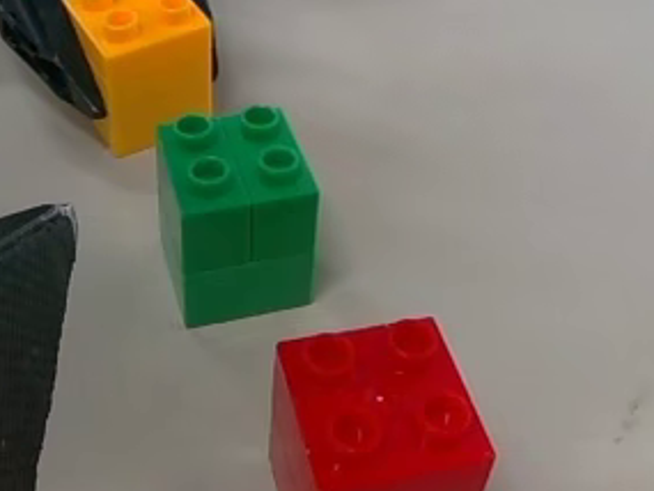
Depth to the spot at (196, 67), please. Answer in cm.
23.2
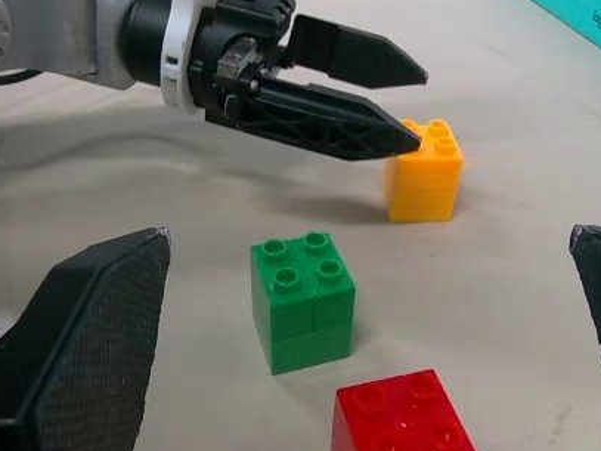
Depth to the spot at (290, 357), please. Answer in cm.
20.7
